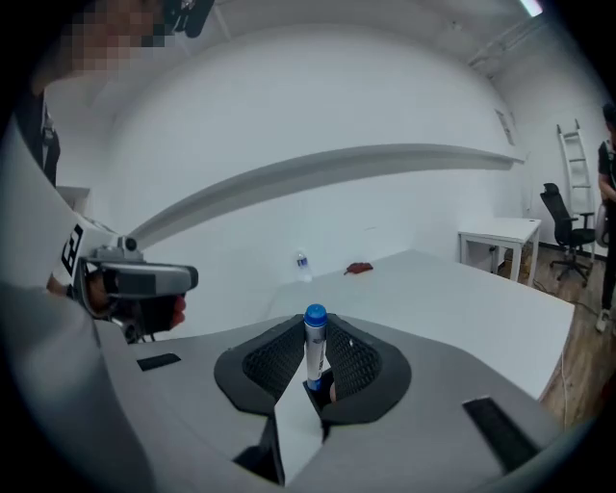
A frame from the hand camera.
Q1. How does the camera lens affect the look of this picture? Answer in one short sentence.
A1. The wide fisheye lens bends straight lines and leaves dark, rounded corners.

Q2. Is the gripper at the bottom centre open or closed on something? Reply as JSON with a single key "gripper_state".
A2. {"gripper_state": "closed on something"}

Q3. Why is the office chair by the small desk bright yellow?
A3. It isn't yellow; the chair is black.

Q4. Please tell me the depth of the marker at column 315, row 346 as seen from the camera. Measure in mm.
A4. Roughly 102 millimetres from the viewpoint.

